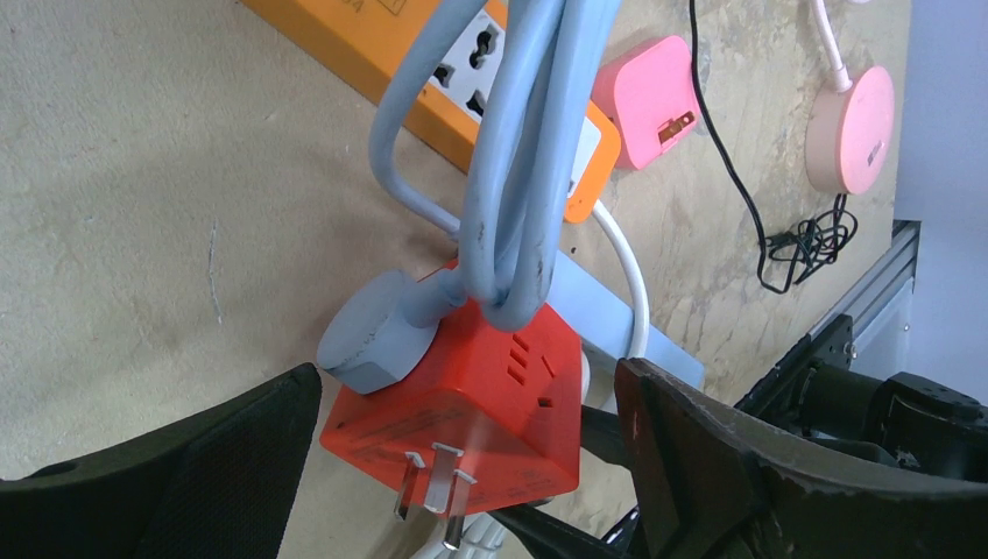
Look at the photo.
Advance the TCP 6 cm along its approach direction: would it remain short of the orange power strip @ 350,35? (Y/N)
Y
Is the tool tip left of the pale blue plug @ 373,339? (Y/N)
N
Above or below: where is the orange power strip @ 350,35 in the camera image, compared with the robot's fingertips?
above
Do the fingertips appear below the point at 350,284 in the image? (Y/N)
Y
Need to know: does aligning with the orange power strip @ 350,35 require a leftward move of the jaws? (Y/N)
Y
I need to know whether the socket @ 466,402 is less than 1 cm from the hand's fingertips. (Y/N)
N
